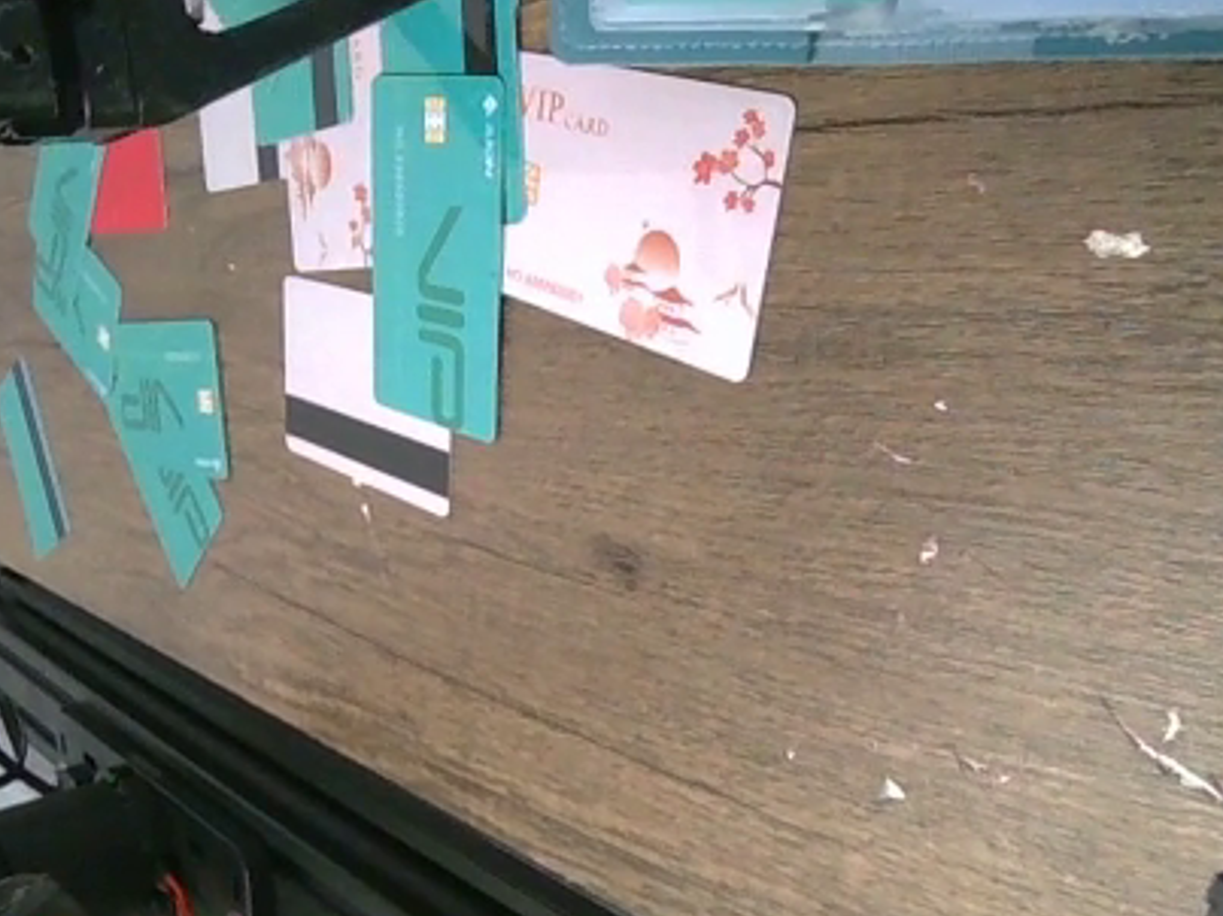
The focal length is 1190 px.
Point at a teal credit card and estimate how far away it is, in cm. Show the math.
Location: (438, 122)
Opposite edges: (440, 77), (440, 423)
Size in pixels = 423 - 77 = 346 px
Physical size ≈ 8.4 cm
Distance from the camera = focal length · physical size / size in pixels = 1190 · 8.4 / 346 = 28.9 cm
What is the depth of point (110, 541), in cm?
49.7
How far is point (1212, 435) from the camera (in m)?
0.171
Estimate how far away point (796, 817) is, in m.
0.242
